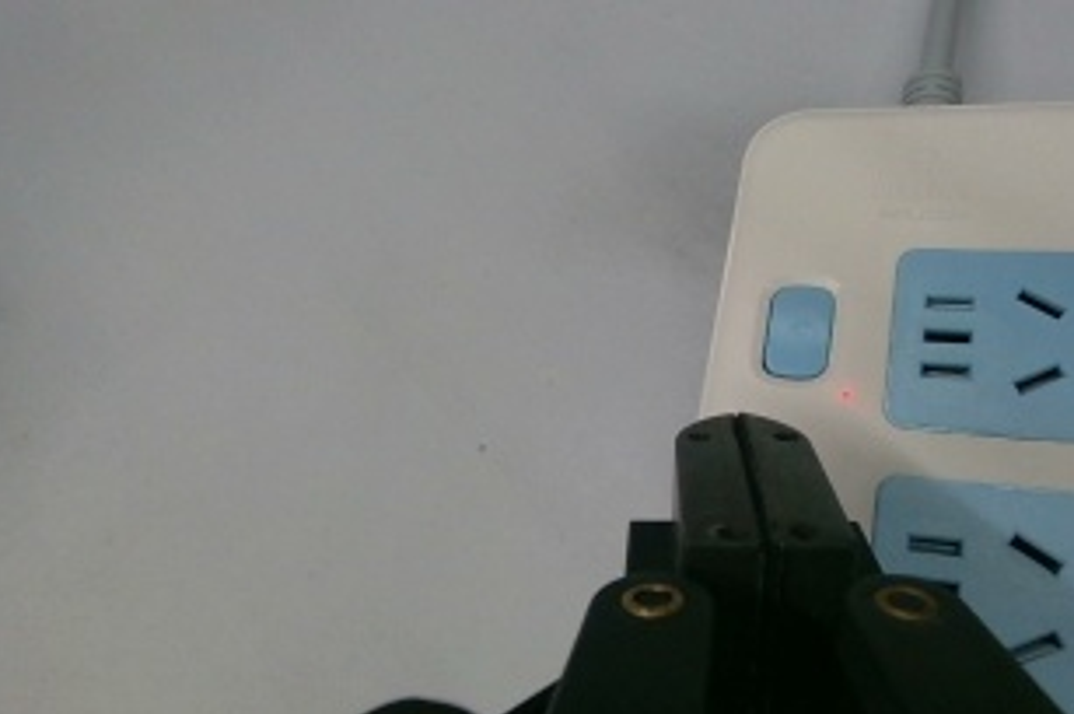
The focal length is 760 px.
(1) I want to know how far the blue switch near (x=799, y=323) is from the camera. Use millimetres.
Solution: Looks like 135 mm.
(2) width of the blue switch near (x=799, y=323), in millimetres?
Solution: Somewhere near 12 mm.
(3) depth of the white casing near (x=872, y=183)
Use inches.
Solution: Close to 5.6 in.
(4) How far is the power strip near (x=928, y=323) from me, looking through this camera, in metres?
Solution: Roughly 0.129 m from the viewpoint.
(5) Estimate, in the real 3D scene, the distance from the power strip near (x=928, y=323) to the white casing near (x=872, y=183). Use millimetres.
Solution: Approximately 31 mm.
